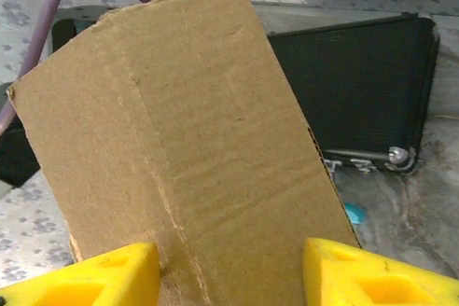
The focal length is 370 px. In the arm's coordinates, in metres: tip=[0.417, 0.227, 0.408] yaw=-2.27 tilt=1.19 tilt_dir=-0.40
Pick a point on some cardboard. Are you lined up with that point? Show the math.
Cardboard: at (166, 126)
Going straight down, the gripper lands at: (231, 257)
Gap right in the picture ≈ 0.003 m
Gap up in the picture ≈ 0.025 m
Picture right, in the arm's axes = (cos(yaw), sin(yaw)) = (cos(-2.27), sin(-2.27)) = (-0.644, -0.765)
Picture up, in the arm's axes = (-sin(yaw), cos(yaw)) = (0.765, -0.644)
Move = gap right × picture right + gap up × picture up = 0.003 × (-0.644, -0.765) + 0.025 × (0.765, -0.644) = (0.017, -0.018) m
New position = tip + move = (0.417, 0.227) + (0.017, -0.018) = (0.434, 0.209) m
Length of the move = √(0.017² + (-0.018)²) = 0.025 m
Lined up (within 0.02 m)? 0.025 ≥ 0.02, so no
